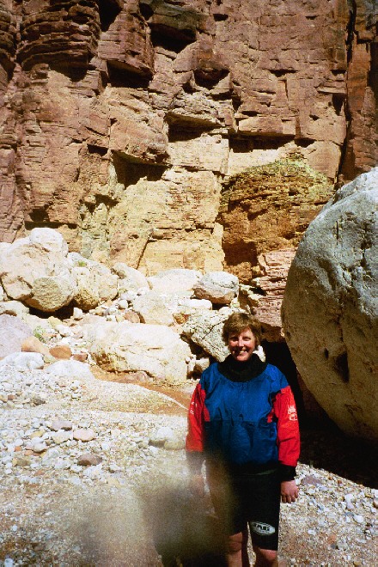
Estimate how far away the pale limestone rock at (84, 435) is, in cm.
308.6
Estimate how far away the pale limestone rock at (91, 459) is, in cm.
275.8
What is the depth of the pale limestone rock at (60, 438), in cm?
303.4
